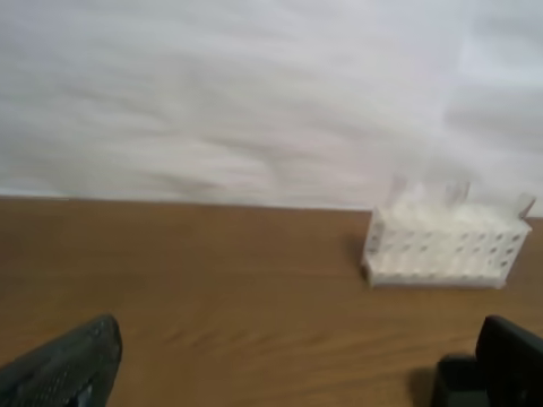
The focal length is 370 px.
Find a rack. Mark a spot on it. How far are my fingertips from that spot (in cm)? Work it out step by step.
Where the fingertips would meet: at (298, 339), depth ≈ 9.7 cm
Rack: at (445, 244), depth ≈ 44.2 cm
Forward = object depth - fingertip depth = 44.2 - 9.7 = 34.5 cm
Right of the fingertips ≈ 17.8 cm
Down from the fingertips ≈ 1.3 cm
Total distance = sqrt(forward^2 + right^2 + down^2) = sqrt(34.5^2 + 17.8^2 + 1.3^2) = 38.8 cm
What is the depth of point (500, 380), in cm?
8.5
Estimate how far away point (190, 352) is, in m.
0.34
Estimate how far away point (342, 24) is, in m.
0.49
